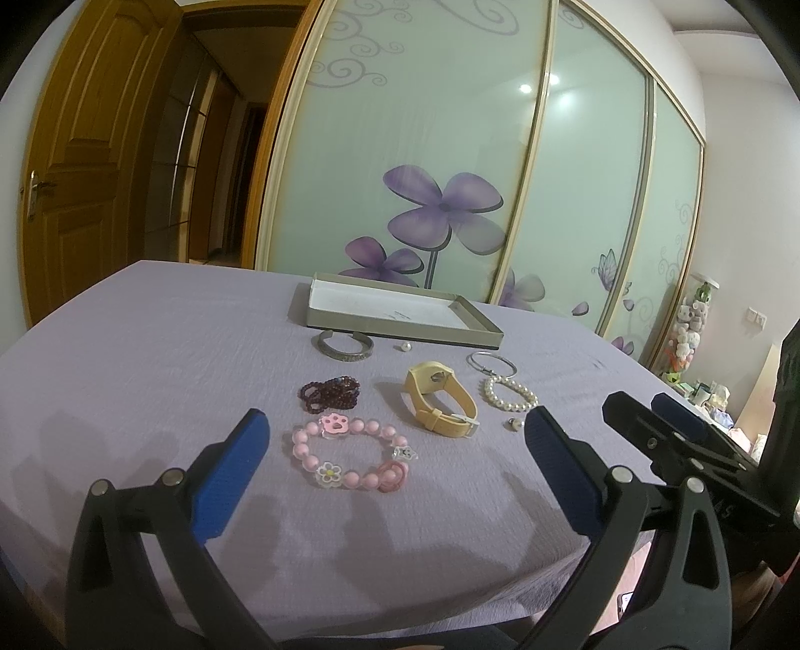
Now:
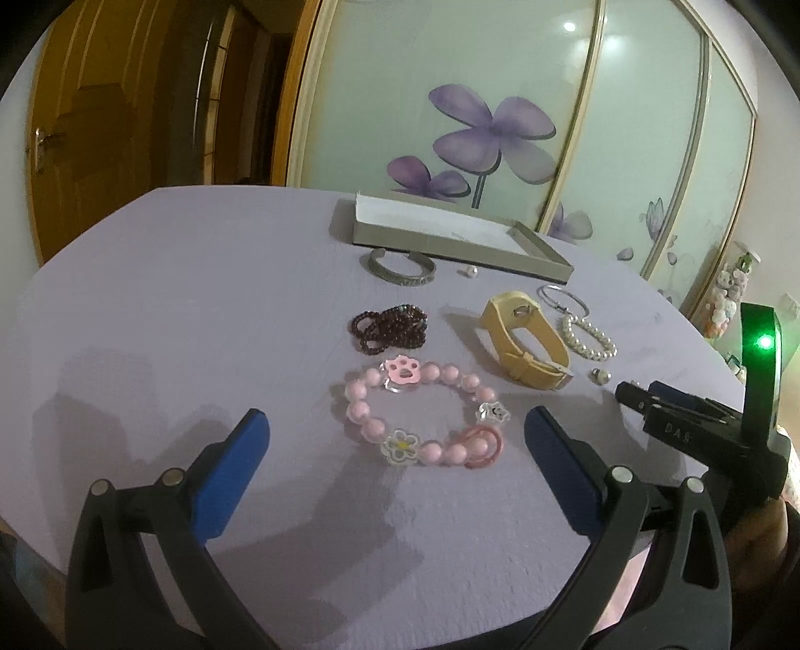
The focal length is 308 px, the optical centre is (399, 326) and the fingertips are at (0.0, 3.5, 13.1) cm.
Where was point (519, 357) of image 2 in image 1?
[430, 412]
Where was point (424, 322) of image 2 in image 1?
[357, 389]
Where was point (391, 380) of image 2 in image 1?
[325, 430]
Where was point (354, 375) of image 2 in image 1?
[299, 427]
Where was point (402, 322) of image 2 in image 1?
[338, 389]
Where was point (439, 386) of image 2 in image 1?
[364, 435]
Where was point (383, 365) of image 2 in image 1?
[320, 420]
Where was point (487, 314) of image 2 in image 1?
[408, 381]
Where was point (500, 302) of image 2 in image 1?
[417, 371]
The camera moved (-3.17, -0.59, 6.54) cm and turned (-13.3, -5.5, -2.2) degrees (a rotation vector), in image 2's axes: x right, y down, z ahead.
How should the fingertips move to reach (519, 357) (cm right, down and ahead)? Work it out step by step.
Match in image 1: (430, 412)
Lens distortion: too large to triangulate
Estimated depth ≈ 19.6 cm
Right of the camera ≈ 8.1 cm
Down from the camera ≈ 2.1 cm
Offset = (right, down, depth) - fingertips = (8.1, 2.1, 19.6) - (0.0, 3.5, 13.1) = (8.1, -1.4, 6.5) cm
If I closed now, would that point be between the fingertips? no
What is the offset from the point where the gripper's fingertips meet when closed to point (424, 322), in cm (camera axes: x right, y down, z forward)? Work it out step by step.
Match in image 1: (357, 389)
Lens distortion: small
Without the rotation = (357, 389) rotated by (13.3, 5.5, 2.2) degrees = (386, 315)
Shift in x = 386 - 424 = -38 px
Pixels from centre = 386 - 399 = -13 px
Depth = (focal length · move right - pixels from centre · move ahead) / shift = (308 · (-3.17) - (-13) · 6.54) / (-38) = (-976.36 - (-85.02)) / (-38) = -891.34 / (-38) = 23.5 cm
Right of the camera = (x - centre x) · depth / focal length = (424 - 399) · 23.5 / 308 = 1.9 cm
Down from the camera = (y - centre y) · depth / focal length = (322 - 326) · 23.5 / 308 = -0.3 cm
Offset = (right, down, depth) - fingertips = (1.9, -0.3, 23.5) - (0.0, 3.5, 13.1) = (1.9, -3.8, 10.4) cm
If I closed now, would that point be between the fingertips? no
